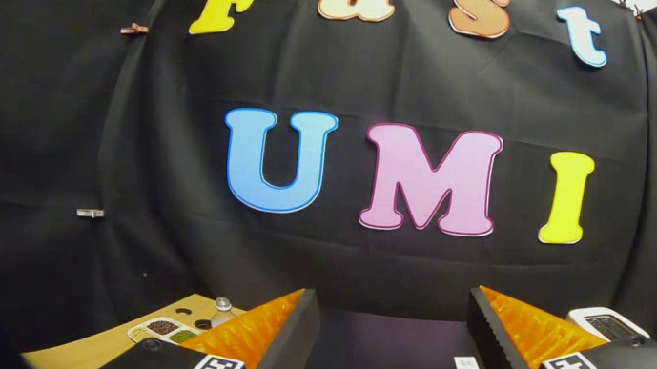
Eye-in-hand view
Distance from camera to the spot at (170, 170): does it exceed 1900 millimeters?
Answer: No.
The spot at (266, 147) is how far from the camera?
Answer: 85.0 centimeters.
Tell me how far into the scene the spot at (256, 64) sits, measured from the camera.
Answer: 86.2 centimeters.
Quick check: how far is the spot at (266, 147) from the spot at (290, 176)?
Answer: 11.7 centimeters.
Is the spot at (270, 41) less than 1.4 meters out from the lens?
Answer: Yes.
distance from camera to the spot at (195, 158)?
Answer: 89.2 centimeters.
